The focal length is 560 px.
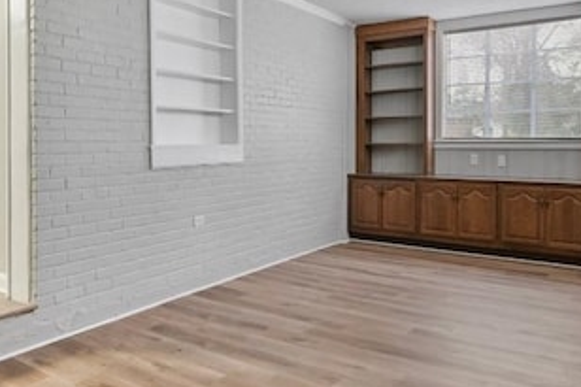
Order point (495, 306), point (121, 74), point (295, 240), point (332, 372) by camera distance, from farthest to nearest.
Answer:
point (295, 240)
point (495, 306)
point (121, 74)
point (332, 372)

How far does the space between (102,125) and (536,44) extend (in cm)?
487

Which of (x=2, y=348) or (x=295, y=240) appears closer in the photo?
(x=2, y=348)

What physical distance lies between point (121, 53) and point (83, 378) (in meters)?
2.09

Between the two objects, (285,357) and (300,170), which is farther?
(300,170)

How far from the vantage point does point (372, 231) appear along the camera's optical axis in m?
6.86

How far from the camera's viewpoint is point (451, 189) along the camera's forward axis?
6.36 m

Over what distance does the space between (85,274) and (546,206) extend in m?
4.52

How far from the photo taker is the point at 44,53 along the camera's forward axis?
316 cm

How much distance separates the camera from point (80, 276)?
11.5 ft

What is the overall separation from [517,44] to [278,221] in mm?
3332

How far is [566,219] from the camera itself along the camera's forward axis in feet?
19.2

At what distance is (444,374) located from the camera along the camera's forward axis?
311 cm

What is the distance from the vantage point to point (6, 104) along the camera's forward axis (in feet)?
11.6

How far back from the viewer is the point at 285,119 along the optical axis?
572cm

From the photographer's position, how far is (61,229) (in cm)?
334

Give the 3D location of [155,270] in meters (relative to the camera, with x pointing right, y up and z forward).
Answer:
(-1.02, -0.57, 4.13)

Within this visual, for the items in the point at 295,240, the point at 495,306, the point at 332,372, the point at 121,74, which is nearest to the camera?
the point at 332,372

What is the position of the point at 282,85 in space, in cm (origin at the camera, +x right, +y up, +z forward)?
(-11, 110, 564)

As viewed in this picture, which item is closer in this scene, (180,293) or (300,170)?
(180,293)

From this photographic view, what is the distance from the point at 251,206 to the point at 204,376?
2.42 metres

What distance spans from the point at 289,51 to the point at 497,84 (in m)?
2.45

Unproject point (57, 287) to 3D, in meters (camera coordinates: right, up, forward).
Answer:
(-1.44, -0.58, 3.35)
